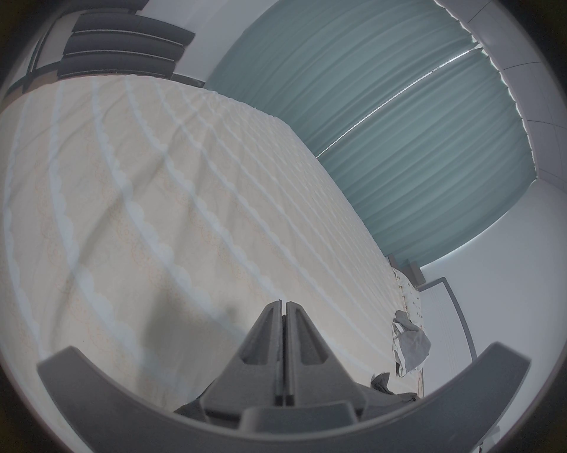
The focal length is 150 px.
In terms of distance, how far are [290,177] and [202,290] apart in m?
0.409

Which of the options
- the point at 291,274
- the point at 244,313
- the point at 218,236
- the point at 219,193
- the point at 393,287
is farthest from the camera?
the point at 393,287

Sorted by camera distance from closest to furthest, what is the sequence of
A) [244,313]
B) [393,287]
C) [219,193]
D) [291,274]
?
[244,313]
[219,193]
[291,274]
[393,287]

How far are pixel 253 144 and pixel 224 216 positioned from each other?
0.970 feet

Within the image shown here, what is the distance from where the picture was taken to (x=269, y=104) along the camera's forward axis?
48.23 inches

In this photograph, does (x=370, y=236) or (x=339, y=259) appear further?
(x=370, y=236)

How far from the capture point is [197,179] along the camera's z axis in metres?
0.202

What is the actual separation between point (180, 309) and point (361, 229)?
3.227 ft

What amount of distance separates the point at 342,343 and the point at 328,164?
4.496 feet

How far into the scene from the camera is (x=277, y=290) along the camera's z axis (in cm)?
21.2

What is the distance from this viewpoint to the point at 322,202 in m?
0.566

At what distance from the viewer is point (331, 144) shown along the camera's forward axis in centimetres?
121.8

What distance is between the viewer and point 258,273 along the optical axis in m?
0.205

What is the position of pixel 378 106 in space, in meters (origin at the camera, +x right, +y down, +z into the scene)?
(0.788, -0.989, 0.922)

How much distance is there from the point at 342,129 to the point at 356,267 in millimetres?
1184

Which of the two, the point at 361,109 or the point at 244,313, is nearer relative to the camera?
the point at 244,313

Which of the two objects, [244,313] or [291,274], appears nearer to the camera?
[244,313]

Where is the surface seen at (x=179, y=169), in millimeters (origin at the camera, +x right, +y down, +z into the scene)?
(-147, -81, 186)

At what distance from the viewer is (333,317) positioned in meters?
0.272

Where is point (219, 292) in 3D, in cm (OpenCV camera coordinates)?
(-6.9, 7.2, 15.3)

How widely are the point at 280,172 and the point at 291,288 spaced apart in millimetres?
327

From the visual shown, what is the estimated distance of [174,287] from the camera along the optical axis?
0.122 meters

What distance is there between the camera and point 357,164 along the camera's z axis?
122.7 centimetres
